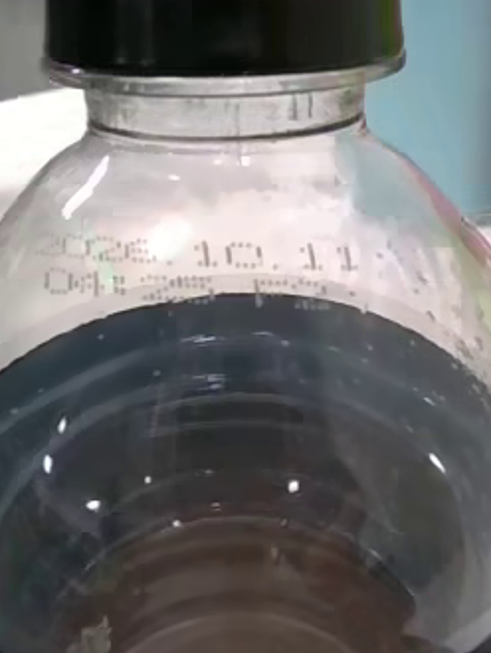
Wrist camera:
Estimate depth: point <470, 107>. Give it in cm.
Somewhere near 51.7 centimetres.

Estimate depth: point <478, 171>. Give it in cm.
Somewhere near 54.3 centimetres.

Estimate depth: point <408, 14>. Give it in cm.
Somewhere near 49.7 centimetres.

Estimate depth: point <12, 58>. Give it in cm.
Somewhere near 196.4 centimetres.

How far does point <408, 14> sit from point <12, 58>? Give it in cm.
Around 170.1 centimetres, point to point.

